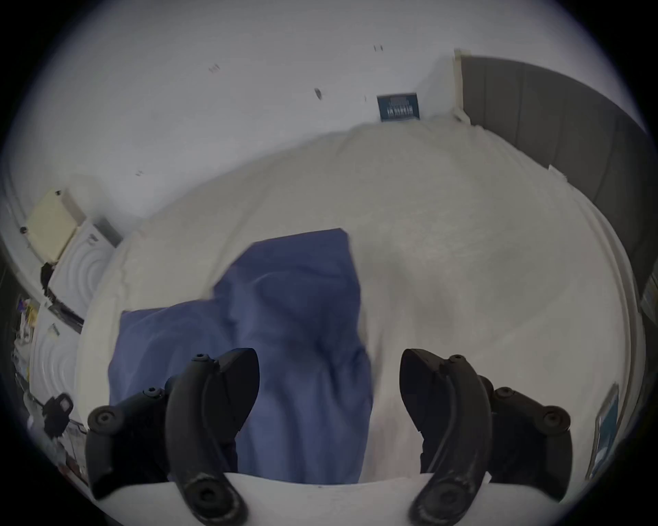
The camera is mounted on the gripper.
Depth check: which is nearer the camera, the spot at pixel x=338, y=103 or the spot at pixel x=368, y=430?
A) the spot at pixel x=368, y=430 B) the spot at pixel x=338, y=103
=> A) the spot at pixel x=368, y=430
Work out how far the spot at pixel x=370, y=102 is from the spot at pixel x=201, y=162.
A) 48.0 cm B) 30.0 cm C) 76.9 cm D) 18.7 cm
=> C) 76.9 cm
Who is nearer to the camera, the spot at pixel x=372, y=214 or the spot at pixel x=370, y=102?
A) the spot at pixel x=370, y=102 B) the spot at pixel x=372, y=214
=> B) the spot at pixel x=372, y=214
